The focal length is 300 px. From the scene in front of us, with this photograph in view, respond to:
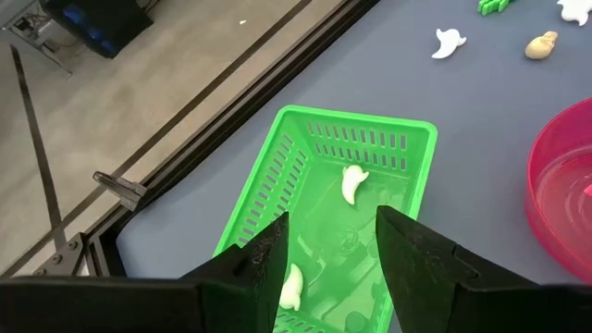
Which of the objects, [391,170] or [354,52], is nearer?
[391,170]

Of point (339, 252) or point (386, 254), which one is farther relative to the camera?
point (339, 252)

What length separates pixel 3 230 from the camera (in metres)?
1.743

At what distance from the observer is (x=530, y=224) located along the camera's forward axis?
18.2cm

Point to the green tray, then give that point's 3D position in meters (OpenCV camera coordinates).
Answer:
(371, 147), at (0.054, -0.016, 0.221)

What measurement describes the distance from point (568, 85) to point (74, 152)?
7.409 feet

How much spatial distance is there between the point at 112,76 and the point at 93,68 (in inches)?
11.02

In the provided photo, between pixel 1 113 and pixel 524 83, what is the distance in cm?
342.7

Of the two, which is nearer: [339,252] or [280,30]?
[339,252]

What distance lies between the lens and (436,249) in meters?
0.071

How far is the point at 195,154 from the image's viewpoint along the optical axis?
0.311m

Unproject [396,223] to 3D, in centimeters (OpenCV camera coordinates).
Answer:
(2.9, 1.6, 8.9)

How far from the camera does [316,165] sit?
26.3 centimetres

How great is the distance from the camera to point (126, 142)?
5.533ft

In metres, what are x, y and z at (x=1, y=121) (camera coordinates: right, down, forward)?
(-2.365, -0.384, 2.361)

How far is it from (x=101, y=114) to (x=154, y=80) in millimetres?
425

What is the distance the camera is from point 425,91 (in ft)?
0.853

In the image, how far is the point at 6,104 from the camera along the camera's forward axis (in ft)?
8.039
